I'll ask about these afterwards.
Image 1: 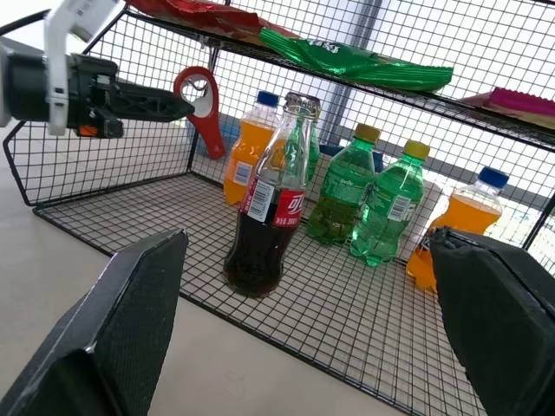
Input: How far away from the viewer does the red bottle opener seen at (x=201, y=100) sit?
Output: 0.322 m.
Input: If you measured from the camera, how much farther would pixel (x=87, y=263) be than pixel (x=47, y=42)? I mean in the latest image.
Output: 0.050 m.
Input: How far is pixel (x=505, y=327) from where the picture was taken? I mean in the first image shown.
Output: 0.066 m.
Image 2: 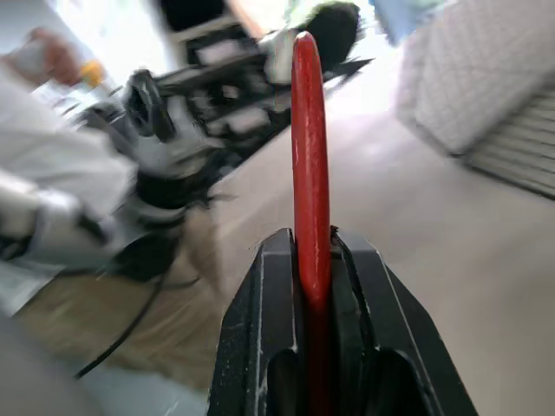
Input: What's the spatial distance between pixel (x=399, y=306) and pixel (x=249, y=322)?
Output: 0.028 m.
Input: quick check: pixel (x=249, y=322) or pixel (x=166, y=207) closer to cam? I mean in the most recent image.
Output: Pixel (x=249, y=322).
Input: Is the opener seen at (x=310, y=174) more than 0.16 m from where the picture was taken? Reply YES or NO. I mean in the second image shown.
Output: NO.
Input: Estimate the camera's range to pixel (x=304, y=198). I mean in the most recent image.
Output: 0.072 m.
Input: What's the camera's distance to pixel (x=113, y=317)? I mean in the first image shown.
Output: 0.060 m.
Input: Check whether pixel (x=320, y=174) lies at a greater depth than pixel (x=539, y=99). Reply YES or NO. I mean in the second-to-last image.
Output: YES.
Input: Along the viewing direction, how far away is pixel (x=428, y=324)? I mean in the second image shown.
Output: 0.062 m.
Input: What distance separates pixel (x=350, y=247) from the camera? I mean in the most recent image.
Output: 0.079 m.
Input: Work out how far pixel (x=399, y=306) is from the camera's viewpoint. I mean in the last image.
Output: 0.064 m.
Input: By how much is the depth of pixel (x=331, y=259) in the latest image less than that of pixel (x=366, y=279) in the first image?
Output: 0.323 m.
